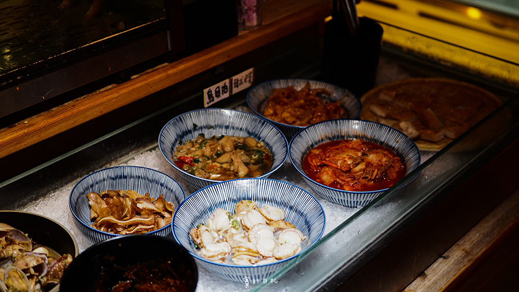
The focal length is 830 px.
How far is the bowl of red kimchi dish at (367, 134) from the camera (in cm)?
117.3
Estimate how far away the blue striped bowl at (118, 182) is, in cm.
112.6
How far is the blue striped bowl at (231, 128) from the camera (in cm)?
123.8
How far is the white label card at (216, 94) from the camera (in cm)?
127.0
